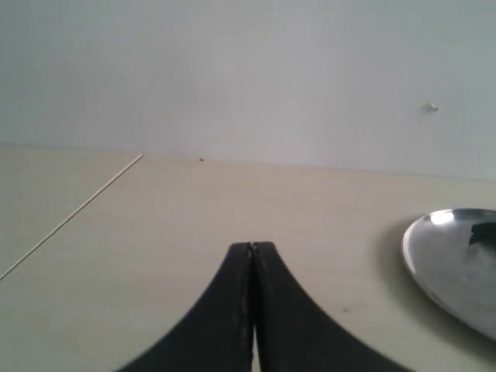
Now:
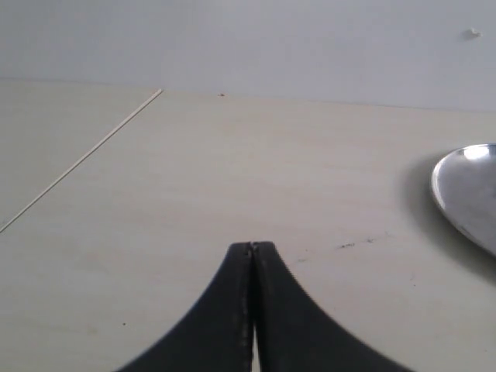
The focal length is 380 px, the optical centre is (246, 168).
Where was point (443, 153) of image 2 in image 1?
[411, 219]
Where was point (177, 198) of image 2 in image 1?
[154, 268]
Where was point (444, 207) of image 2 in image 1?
[415, 273]
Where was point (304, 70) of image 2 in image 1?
[279, 138]
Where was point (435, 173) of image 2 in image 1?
[406, 240]
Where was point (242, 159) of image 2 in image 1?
[221, 225]
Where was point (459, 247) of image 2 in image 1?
[431, 315]
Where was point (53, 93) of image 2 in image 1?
[33, 158]
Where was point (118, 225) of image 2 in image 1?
[93, 299]
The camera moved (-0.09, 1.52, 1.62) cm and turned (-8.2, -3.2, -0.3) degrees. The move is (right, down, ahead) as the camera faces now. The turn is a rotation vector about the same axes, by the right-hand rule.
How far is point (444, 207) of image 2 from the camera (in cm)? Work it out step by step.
Match in image 1: (415, 273)
Lens distortion: small
Without the rotation = (415, 273) rotated by (8.2, 3.2, 0.3) degrees = (435, 219)
Shift in y = 219 - 207 = 12 px
Pixels from centre = 219 - 168 = 51 px
Depth = (focal length * move down - pixels from centre * move ahead) / shift = (380 * 1.52 - 51 * 1.62) / 12 = (577.6 - 82.62) / 12 = 494.98 / 12 = 41.2 cm
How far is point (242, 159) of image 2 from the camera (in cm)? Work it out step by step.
Match in image 1: (221, 225)
Lens distortion: small
Without the rotation = (221, 225) rotated by (8.2, 3.2, 0.3) degrees = (242, 170)
Shift in y = 170 - 159 = 11 px
Pixels from centre = 170 - 168 = 2 px
Depth = (focal length * move down - pixels from centre * move ahead) / shift = (380 * 1.52 - 2 * 1.62) / 11 = (577.6 - 3.24) / 11 = 574.36 / 11 = 52.2 cm
